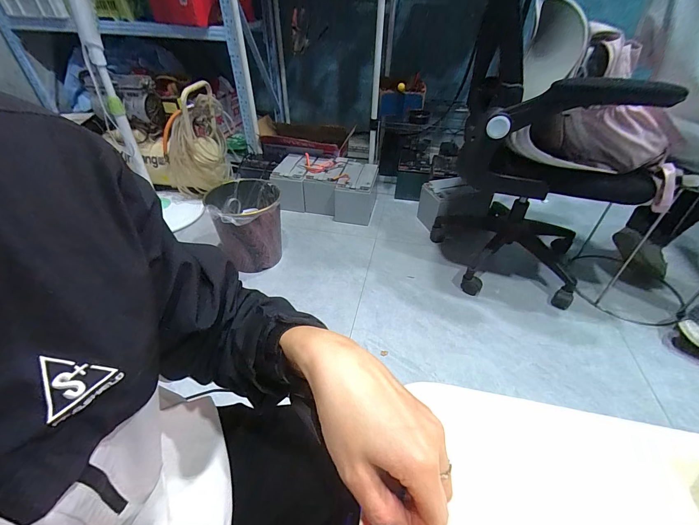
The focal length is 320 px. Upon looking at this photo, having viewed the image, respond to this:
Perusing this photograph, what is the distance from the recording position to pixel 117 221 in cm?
20.4

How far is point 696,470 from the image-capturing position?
0.758 feet

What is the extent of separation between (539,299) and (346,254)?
0.684 m

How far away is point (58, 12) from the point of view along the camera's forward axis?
1.339 metres

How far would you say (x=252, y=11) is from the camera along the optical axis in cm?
155.4

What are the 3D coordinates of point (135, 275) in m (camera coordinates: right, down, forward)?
(-0.143, 0.008, 0.212)

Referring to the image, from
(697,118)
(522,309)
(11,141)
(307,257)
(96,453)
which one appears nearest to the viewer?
(11,141)

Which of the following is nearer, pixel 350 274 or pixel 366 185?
pixel 350 274

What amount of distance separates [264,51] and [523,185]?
4.922ft

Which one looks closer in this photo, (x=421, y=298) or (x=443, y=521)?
(x=443, y=521)

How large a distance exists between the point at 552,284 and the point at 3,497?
133.0cm

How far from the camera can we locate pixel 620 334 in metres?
0.956

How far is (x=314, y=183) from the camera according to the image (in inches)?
52.82

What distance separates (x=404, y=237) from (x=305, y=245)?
412mm

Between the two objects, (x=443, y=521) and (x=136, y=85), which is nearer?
(x=443, y=521)

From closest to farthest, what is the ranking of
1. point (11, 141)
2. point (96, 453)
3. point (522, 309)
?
point (11, 141) < point (96, 453) < point (522, 309)

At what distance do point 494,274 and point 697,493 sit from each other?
96.3 cm

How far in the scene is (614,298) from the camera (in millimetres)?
1053

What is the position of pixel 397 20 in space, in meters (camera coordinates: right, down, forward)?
(0.254, -1.272, 1.668)

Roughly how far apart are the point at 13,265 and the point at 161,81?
1770 millimetres

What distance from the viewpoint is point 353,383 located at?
0.194 metres

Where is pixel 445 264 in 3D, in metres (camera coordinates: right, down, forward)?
(0.360, 0.008, 1.188)

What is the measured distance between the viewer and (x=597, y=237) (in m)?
1.255
